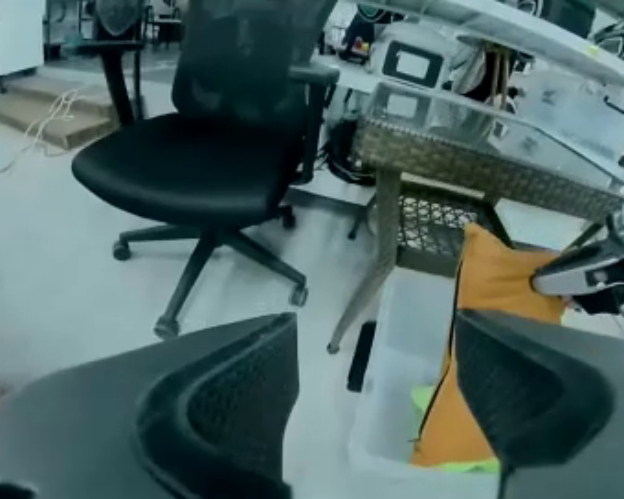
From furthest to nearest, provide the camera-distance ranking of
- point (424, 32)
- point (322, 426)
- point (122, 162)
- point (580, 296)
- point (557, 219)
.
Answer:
point (557, 219)
point (424, 32)
point (322, 426)
point (122, 162)
point (580, 296)

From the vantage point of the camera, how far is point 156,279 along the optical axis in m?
0.916

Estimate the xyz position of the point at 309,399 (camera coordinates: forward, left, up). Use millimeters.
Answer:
(715, 18, -387)

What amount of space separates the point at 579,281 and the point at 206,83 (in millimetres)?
1023

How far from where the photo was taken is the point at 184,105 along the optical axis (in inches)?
32.92

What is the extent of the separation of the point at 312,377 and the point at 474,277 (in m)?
0.581

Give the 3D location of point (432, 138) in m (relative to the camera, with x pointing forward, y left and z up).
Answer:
(0.345, -0.168, 0.155)

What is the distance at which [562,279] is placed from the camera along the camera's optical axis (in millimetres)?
231

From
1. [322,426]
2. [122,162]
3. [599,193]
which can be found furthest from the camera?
[322,426]

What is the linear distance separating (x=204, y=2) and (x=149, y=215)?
695mm

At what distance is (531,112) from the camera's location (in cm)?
105.3

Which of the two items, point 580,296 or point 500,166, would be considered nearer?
point 580,296

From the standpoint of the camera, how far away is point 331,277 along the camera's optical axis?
1027 mm

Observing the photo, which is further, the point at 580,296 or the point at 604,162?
the point at 604,162

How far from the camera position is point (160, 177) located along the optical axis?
54.8 centimetres

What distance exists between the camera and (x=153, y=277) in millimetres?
918

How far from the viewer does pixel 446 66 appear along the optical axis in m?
0.823

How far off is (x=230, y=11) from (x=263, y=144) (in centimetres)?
45.4

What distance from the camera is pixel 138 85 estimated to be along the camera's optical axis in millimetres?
1297

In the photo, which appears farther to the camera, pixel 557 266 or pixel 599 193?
pixel 599 193

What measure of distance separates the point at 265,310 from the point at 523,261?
752mm

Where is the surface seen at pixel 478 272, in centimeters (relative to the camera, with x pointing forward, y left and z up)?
(30.5, -19.9, -3.6)

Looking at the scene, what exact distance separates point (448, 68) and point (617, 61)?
68.1cm
